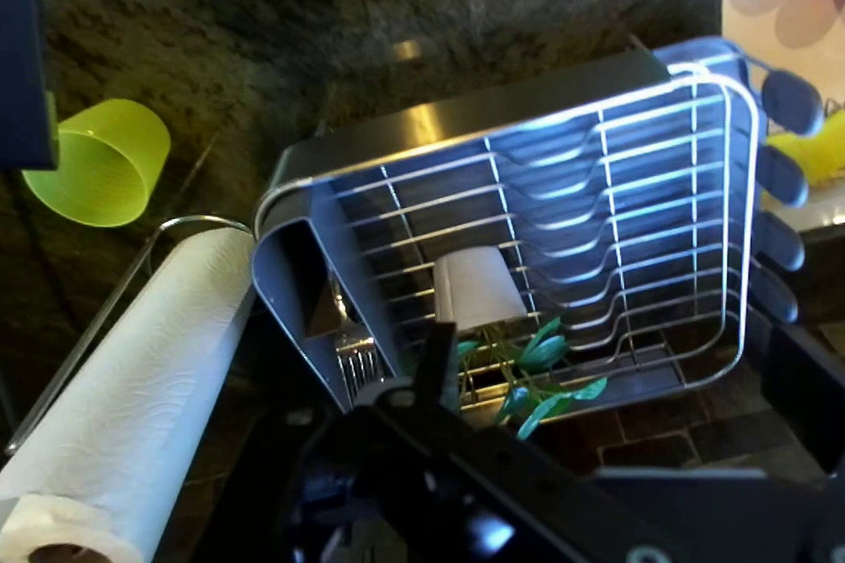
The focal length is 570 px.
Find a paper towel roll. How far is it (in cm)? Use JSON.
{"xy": [95, 471], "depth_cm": 30.8}
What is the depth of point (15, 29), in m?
0.21
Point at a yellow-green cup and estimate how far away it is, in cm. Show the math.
Pixel: (116, 135)
Opposite edges: (64, 216), (146, 108)
Size in the image = sqrt((146 - 64)^2 + (216 - 108)^2) = 136 px
Physical size: about 9.9 cm
Depth = focal length * physical size / size in the image = 570 * 9.9 / 136 = 41.5 cm
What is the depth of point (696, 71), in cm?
39.9
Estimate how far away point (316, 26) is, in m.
0.43
